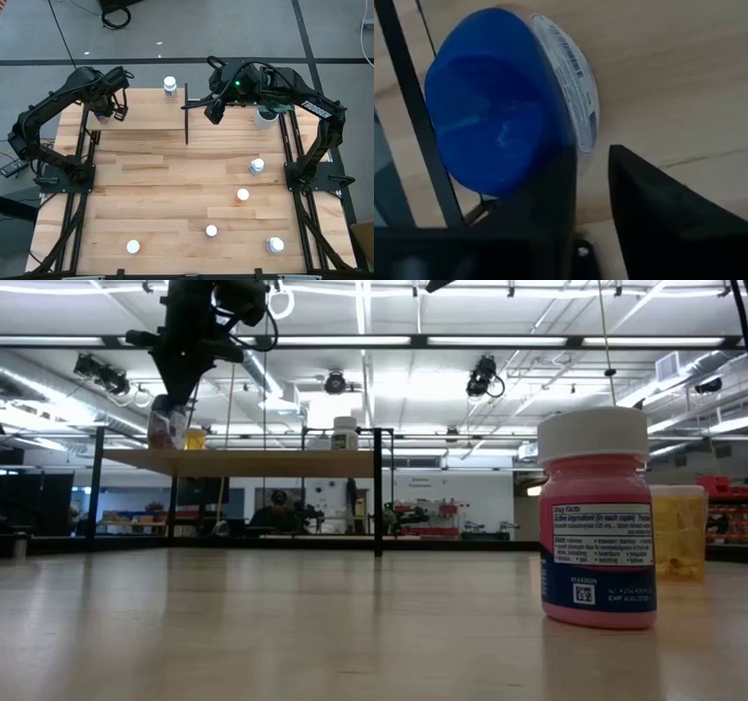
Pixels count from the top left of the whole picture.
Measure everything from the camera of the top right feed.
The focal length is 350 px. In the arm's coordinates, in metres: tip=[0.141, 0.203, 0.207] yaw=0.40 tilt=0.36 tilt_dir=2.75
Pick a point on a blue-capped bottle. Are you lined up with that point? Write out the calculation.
Blue-capped bottle: pixel (488, 117)
Going straight down, the gripper lands at: (623, 126)
Error right in the picture ≈ -0.028 m
Error up in the picture ≈ 0.016 m
Picture right, in the arm's axes = (cos(yaw), sin(yaw)) = (cos(0.40), sin(0.40)) = (0.921, 0.389)
Picture up, in the arm's axes = (-sin(yaw), cos(yaw)) = (-0.389, 0.921)
Move = error right * picture right + error up * picture up = -0.028 * (0.921, 0.389) + 0.016 * (-0.389, 0.921) = (-0.032, 0.004) m
Target = tip + move = (0.141, 0.203) + (-0.032, 0.004) = (0.109, 0.207) m
Length of the move = sqrt((-0.032)^2 + 0.004^2) = 0.032 m
Lined up (within 0.02 m)? 0.032 >= 0.02, so no
